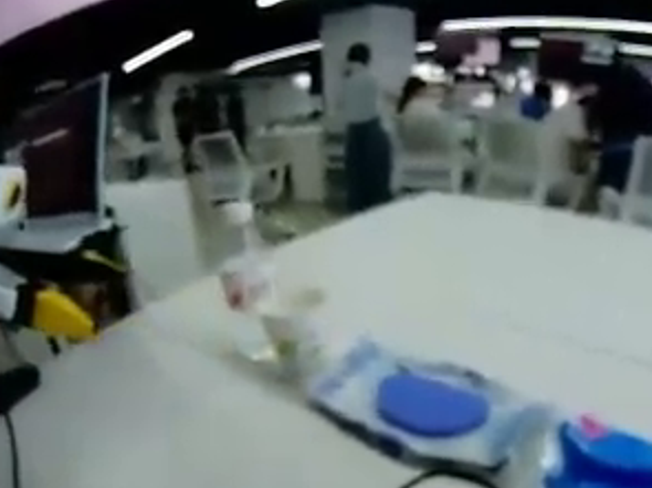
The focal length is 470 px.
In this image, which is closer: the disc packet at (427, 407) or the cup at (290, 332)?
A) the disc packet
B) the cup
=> A) the disc packet
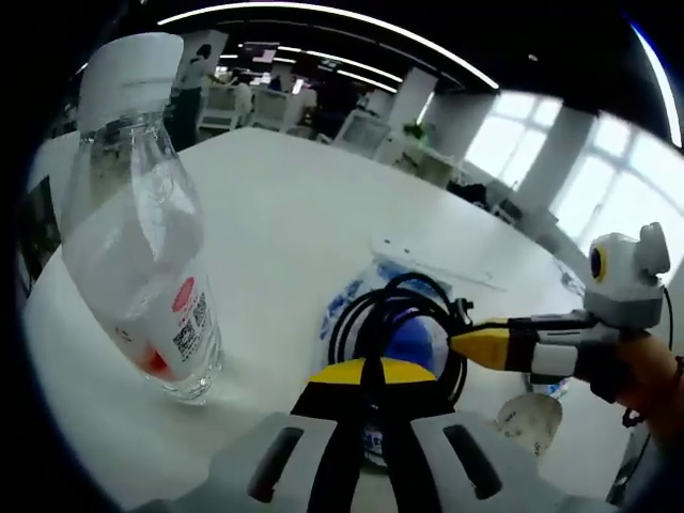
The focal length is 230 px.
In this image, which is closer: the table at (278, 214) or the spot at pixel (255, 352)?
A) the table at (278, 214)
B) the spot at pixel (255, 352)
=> B) the spot at pixel (255, 352)
